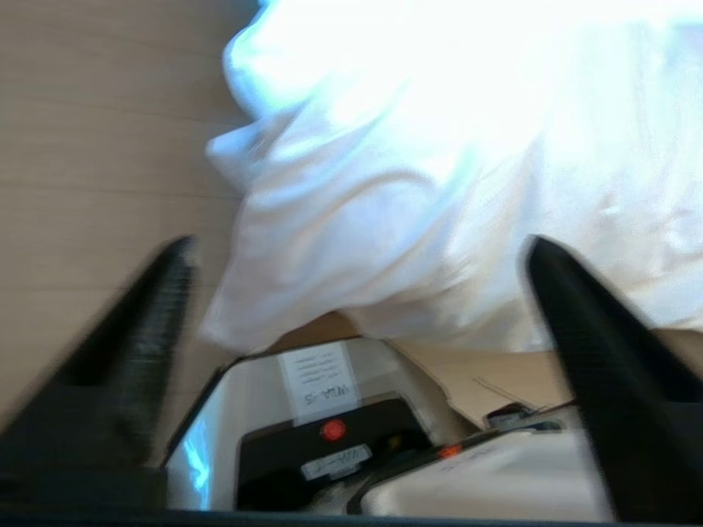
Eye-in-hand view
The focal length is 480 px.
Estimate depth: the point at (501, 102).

18.9 inches

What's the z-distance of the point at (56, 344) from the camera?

29.0 inches

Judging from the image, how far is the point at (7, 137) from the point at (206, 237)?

15.2 inches

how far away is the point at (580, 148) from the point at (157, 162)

29.7 inches

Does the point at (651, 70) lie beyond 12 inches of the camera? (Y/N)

Y

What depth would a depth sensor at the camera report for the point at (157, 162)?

36.5 inches

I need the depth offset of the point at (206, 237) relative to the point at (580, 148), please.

15.5 inches

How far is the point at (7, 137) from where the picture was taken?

31.6 inches

